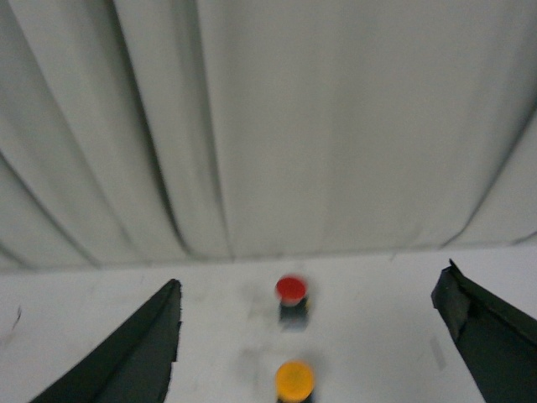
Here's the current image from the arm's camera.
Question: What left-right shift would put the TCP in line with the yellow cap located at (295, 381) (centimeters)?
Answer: Right 1.7 cm.

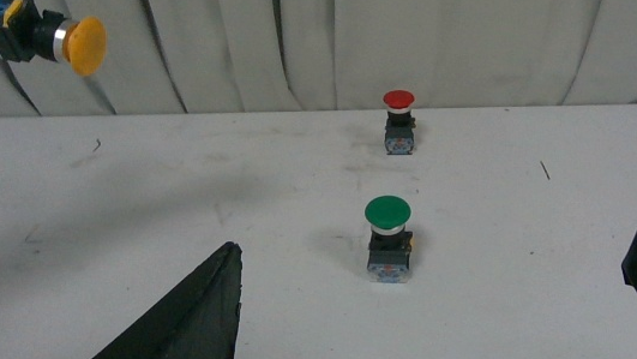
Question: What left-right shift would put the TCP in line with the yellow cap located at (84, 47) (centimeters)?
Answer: Left 20.2 cm.

